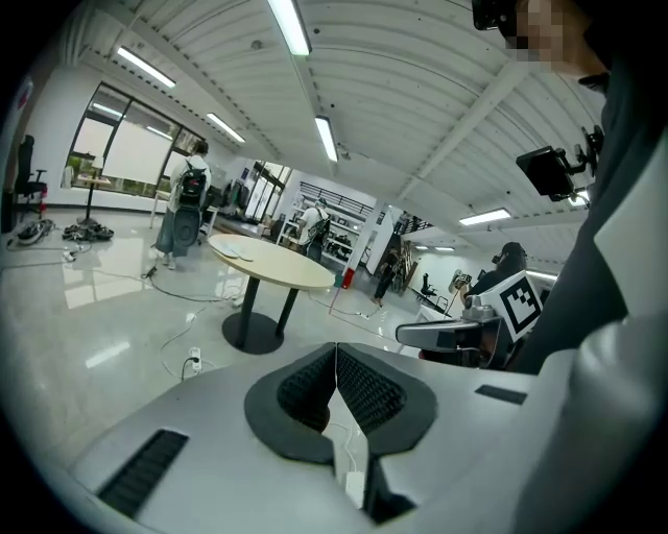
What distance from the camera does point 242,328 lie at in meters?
1.02

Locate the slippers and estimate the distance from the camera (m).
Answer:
(230, 250), 0.806 m

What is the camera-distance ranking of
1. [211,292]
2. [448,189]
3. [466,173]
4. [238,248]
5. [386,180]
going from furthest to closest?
[386,180], [448,189], [466,173], [211,292], [238,248]

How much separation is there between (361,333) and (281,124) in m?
4.21

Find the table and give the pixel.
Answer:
(283, 268)

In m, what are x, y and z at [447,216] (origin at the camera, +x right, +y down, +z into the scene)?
(3.074, -1.356, 3.713)

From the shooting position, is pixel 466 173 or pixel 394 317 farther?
pixel 394 317

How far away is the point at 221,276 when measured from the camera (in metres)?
1.90

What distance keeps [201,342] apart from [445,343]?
142.9cm

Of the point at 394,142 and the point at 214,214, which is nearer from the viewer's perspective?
the point at 394,142

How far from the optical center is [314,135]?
2678 mm

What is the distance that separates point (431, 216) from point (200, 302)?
17.241 ft

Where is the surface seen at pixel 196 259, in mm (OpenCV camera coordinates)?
(-2144, -99, 1985)

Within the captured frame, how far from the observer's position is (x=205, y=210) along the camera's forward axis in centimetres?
241.2

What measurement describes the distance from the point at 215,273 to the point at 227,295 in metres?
0.58

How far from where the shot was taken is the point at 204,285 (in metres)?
1.54

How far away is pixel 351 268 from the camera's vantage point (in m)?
3.94

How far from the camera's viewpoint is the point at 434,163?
182.1 cm

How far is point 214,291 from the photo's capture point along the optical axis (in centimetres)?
154.4
